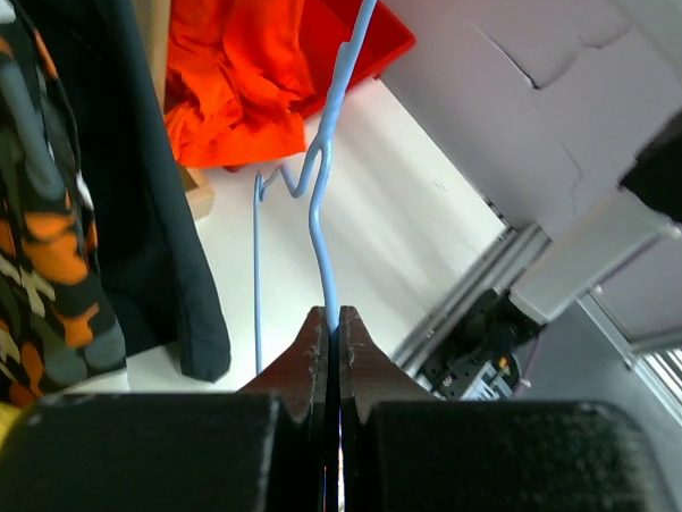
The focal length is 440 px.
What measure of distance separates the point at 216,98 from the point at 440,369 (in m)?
0.458

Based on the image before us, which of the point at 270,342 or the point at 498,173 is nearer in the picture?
the point at 270,342

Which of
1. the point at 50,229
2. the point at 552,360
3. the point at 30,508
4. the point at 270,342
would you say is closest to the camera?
the point at 30,508

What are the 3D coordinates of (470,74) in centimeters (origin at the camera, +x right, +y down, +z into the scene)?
(22.8, -32.0, 78.3)

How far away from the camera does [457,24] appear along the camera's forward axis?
0.754 meters

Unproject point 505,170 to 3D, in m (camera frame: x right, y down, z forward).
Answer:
(0.310, -0.161, 0.837)

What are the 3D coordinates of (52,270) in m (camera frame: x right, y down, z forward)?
(-0.124, 0.006, 0.188)

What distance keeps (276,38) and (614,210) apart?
1.523ft

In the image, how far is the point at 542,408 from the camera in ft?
0.108

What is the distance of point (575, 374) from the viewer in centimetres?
74.4

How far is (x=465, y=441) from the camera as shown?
3.1cm

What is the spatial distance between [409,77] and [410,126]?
4.96 inches

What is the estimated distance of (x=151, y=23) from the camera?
41.6 centimetres

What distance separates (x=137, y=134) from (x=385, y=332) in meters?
0.457

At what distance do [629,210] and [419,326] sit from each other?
31.8 centimetres

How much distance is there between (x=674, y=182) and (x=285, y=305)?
42.0cm

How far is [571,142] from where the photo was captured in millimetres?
733

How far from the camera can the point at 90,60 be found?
0.200 m

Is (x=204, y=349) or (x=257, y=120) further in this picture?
(x=257, y=120)

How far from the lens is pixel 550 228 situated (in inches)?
33.00

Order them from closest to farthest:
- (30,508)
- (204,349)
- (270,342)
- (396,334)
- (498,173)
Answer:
(30,508) < (204,349) < (270,342) < (396,334) < (498,173)

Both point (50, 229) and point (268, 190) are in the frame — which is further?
point (268, 190)

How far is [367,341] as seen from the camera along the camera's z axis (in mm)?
109
